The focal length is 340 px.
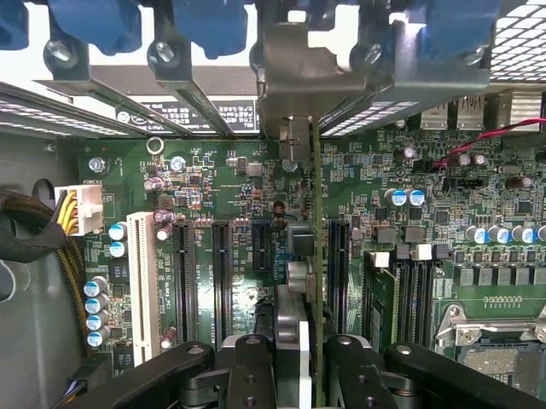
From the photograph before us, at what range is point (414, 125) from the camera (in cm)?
16.6

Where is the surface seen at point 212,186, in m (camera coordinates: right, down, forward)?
(-0.032, -0.012, 0.176)

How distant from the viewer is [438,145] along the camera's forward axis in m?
0.177

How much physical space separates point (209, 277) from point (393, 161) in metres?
0.116

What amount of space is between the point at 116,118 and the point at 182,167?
1.68 inches

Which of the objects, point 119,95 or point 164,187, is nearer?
point 119,95

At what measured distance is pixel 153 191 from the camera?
17.2cm

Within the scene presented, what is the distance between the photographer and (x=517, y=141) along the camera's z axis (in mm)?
165

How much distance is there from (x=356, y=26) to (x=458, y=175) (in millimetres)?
142

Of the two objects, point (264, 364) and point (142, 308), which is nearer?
point (264, 364)

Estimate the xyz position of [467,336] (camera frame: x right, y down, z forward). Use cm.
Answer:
(10.9, 7.2, 18.5)

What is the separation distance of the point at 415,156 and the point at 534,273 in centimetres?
9.2

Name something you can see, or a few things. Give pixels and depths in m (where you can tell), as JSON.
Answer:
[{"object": "gpu", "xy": [316, 239]}, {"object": "green motherboard", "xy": [230, 187], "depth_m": 0.177}]

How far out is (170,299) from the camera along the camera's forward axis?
0.181 m

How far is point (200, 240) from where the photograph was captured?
17.9cm

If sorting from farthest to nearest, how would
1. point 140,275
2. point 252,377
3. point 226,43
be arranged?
point 140,275 → point 252,377 → point 226,43

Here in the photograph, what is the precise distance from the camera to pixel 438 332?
0.615ft

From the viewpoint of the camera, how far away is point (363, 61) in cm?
6.8
